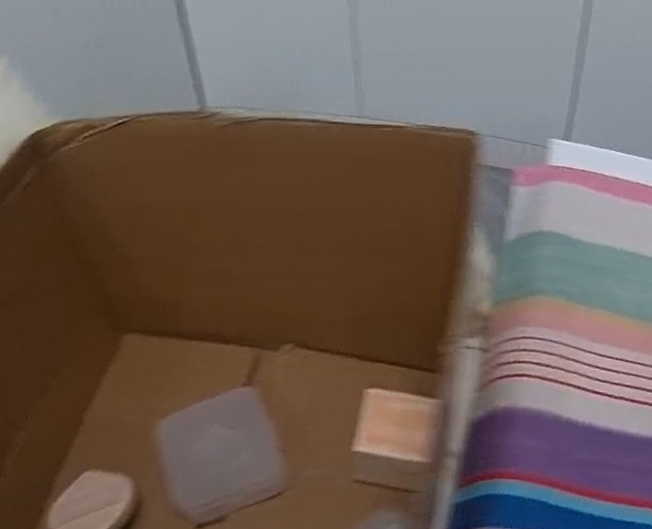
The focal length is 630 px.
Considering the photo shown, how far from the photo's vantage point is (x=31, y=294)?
417 millimetres

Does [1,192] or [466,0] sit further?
[466,0]

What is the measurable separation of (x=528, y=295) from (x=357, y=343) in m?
0.142

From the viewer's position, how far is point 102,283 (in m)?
0.495

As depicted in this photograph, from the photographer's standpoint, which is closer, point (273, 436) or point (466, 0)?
point (273, 436)

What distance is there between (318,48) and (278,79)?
14.0 cm

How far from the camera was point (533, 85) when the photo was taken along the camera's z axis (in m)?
1.214

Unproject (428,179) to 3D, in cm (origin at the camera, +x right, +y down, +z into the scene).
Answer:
(5.8, -5.0, 35.8)

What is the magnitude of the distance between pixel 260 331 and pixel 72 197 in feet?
0.596

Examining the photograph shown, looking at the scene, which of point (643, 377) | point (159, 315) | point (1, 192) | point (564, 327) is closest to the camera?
point (1, 192)

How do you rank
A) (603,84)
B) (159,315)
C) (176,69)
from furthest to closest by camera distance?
(176,69) > (603,84) > (159,315)

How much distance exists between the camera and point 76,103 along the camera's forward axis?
3.816 feet

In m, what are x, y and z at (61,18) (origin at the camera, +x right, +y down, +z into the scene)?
(-0.501, -0.493, 1.060)

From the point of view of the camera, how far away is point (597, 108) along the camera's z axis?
118.5 cm

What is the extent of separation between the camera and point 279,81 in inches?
57.14

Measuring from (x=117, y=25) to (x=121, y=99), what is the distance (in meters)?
0.167

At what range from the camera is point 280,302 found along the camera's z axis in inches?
18.25

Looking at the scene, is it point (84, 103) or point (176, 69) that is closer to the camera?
point (84, 103)

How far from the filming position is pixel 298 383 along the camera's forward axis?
0.475 m

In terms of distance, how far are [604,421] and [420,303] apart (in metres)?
0.152

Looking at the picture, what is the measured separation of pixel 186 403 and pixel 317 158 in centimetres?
22.6

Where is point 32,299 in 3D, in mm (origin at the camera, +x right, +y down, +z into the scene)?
(-212, 15, 420)

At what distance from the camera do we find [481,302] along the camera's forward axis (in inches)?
19.47
